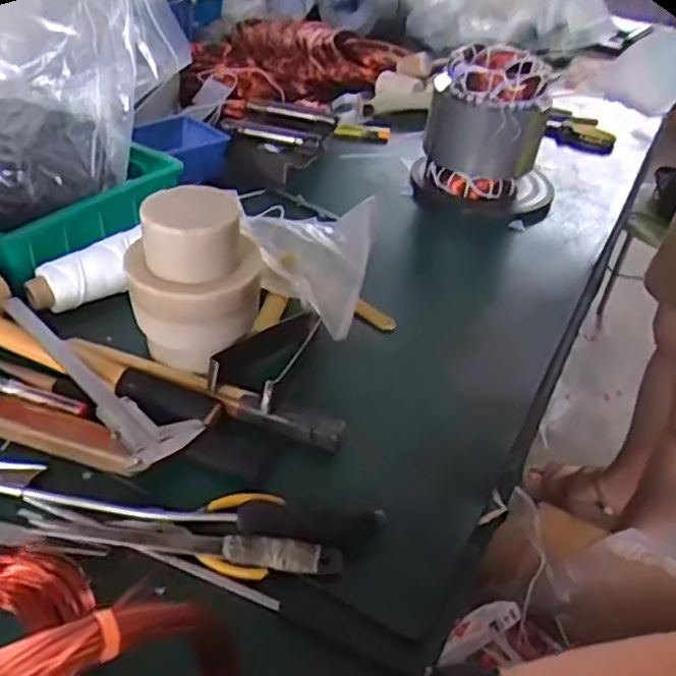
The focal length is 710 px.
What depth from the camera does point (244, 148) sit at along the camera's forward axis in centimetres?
107.0

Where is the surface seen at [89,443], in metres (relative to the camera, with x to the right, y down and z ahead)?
(-0.186, 0.079, 0.535)

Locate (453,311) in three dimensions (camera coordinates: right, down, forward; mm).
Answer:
(155, -36, 961)

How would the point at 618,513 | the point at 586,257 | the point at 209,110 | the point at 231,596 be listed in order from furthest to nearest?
the point at 618,513 → the point at 209,110 → the point at 586,257 → the point at 231,596

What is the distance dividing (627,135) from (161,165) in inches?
38.70

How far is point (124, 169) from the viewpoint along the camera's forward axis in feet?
2.501

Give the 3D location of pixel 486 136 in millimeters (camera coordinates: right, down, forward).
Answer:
(194, -263, 935)

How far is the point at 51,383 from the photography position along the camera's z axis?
0.596 metres

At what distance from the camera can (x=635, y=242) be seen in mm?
2031

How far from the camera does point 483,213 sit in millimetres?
1011

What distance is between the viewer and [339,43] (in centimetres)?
140.0

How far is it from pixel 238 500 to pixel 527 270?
2.161 feet

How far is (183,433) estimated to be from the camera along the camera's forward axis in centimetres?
54.8

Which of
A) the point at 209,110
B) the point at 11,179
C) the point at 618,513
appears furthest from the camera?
the point at 618,513

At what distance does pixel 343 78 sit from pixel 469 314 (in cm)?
60.5

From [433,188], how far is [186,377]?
535mm

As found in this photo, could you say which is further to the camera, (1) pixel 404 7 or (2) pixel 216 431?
(1) pixel 404 7

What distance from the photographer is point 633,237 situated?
2064 millimetres

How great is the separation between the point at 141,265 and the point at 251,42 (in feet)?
3.018

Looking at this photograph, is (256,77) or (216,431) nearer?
(216,431)

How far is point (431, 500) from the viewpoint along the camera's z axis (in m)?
0.603

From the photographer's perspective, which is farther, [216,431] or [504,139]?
[504,139]

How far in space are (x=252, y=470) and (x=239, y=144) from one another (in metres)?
0.674
